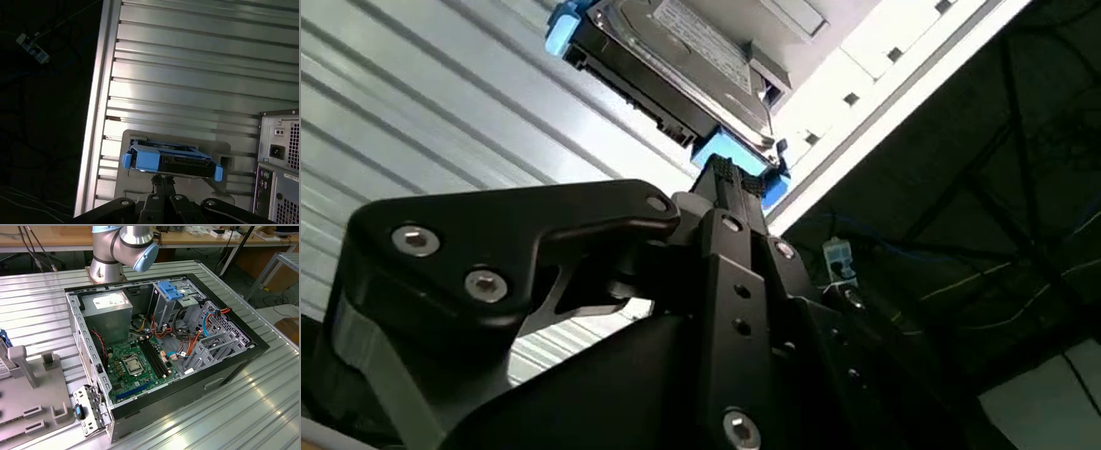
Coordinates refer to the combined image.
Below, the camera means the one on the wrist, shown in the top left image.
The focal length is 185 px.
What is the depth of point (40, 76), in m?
1.167
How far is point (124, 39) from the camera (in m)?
0.376
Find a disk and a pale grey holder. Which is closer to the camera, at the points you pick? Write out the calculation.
Disk: pixel (171, 160), depth: about 21.7 cm
Pale grey holder: pixel (133, 137), depth: about 33.3 cm
Depths: 21.7 < 33.3
Closer to the camera: disk
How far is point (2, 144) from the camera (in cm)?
115.3
